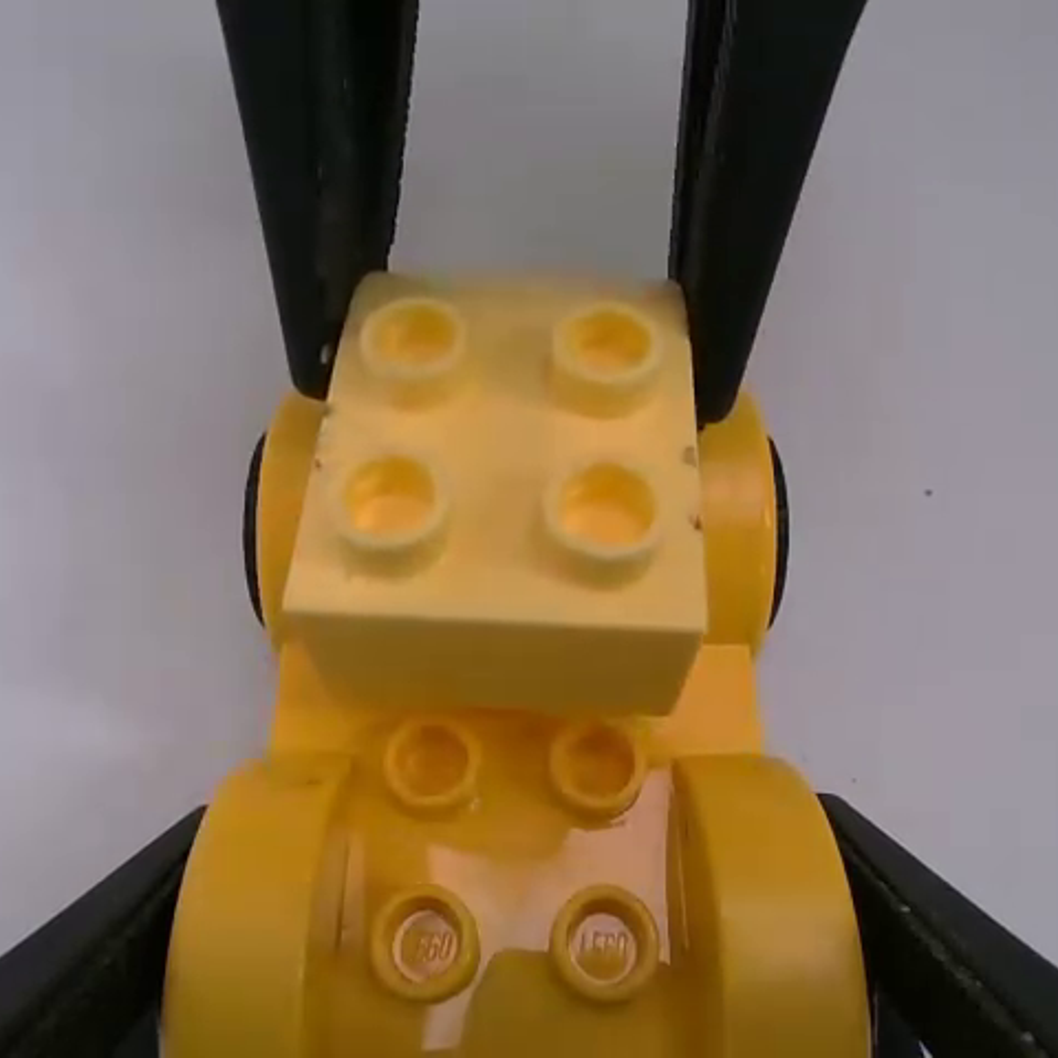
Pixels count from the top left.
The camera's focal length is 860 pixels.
Do you know how wide the pale yellow block at (505, 486) is?
Answer:
~3.2 cm
